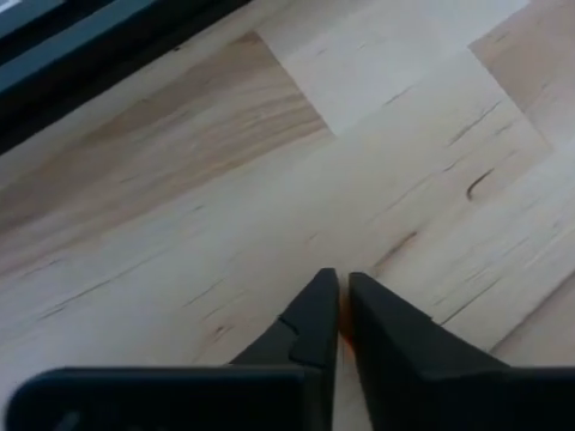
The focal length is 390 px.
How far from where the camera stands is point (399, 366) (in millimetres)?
64

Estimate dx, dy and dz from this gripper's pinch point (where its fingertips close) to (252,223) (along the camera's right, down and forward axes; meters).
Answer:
(-0.026, -0.018, 0.004)

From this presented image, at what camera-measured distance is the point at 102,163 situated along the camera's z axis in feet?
0.378

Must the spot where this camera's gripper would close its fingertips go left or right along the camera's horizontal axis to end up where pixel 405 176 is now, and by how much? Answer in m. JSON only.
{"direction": "right", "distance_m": 0.020}

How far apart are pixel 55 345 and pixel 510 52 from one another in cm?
16.3

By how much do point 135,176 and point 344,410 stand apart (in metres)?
0.089

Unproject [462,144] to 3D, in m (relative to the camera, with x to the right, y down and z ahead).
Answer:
(0.055, -0.022, 0.118)

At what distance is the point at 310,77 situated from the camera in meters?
0.121

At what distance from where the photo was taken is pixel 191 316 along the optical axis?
109 millimetres

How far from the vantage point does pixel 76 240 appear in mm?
112

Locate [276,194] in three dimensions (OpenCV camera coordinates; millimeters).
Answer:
(-3, -6, 114)

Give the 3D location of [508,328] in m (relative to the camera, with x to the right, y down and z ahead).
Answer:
(0.065, 0.033, 0.109)

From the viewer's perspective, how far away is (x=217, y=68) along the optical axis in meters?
0.120

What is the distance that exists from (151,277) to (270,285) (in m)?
0.033

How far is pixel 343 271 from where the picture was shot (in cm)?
11.1

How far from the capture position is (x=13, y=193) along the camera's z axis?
4.47 inches

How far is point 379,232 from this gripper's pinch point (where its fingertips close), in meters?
0.019

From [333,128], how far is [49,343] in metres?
0.100

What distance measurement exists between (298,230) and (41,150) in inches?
3.08

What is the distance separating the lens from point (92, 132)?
4.59 inches

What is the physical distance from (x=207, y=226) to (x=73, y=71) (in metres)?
0.056

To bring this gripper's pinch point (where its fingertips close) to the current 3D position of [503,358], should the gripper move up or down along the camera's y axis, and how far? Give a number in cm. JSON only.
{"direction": "down", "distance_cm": 2.1}
